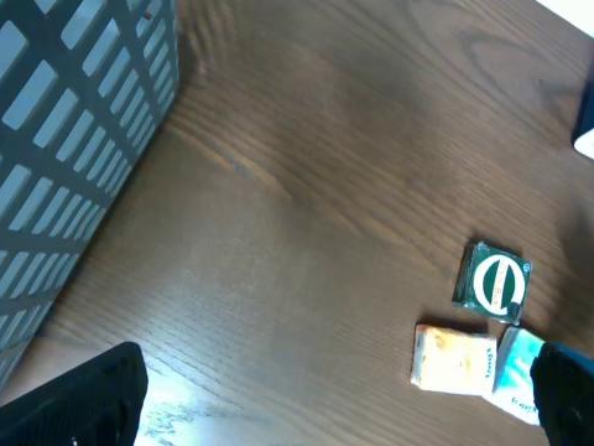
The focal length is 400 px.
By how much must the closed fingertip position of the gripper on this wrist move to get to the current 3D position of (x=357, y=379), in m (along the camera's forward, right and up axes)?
(0.263, 0.046, -0.107)

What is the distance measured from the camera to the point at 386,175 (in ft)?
1.277

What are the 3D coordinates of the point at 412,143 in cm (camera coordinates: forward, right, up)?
(39.8, 11.8, 8.1)

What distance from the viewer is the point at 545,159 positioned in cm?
41.7

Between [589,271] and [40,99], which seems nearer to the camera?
[40,99]

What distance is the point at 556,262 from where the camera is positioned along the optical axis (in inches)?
15.82

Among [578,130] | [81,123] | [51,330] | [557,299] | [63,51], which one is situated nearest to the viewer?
[63,51]

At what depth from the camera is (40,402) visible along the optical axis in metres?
0.073

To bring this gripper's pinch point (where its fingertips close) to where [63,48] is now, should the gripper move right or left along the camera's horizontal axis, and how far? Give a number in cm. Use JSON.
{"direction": "left", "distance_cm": 10.3}

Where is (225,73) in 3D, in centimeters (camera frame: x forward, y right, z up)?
(38.2, -6.5, 13.9)

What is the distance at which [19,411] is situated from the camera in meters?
0.070

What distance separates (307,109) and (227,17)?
116 millimetres

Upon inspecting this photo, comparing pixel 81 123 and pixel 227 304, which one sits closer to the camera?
pixel 81 123

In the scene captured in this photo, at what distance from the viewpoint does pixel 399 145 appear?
39.6 centimetres

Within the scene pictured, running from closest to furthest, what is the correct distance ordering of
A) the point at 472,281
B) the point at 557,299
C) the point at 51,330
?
the point at 51,330 → the point at 472,281 → the point at 557,299

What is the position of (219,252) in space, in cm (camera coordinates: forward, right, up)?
(35.8, -6.6, -2.5)

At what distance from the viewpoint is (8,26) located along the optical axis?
13.9 centimetres

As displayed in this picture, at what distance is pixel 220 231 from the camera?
36.1cm

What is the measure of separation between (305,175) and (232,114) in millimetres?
87

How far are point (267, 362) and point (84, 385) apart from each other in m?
0.284

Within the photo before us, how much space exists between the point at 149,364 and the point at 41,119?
0.223 meters

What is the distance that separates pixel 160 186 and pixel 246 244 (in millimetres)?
89

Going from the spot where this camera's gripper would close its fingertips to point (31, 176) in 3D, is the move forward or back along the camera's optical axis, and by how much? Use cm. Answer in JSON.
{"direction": "forward", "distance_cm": 10.3}

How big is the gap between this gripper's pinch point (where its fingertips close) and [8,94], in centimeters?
15.1

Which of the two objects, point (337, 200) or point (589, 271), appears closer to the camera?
point (337, 200)

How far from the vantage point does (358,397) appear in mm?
356

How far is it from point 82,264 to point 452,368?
1.061ft
